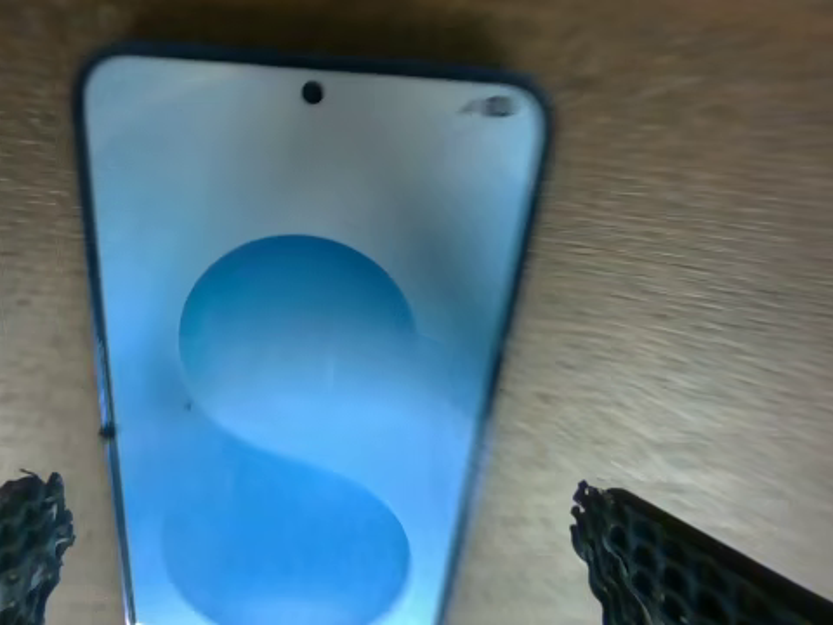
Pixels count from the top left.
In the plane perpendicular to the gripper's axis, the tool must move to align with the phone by zero inches left and two inches up.
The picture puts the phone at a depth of four inches.
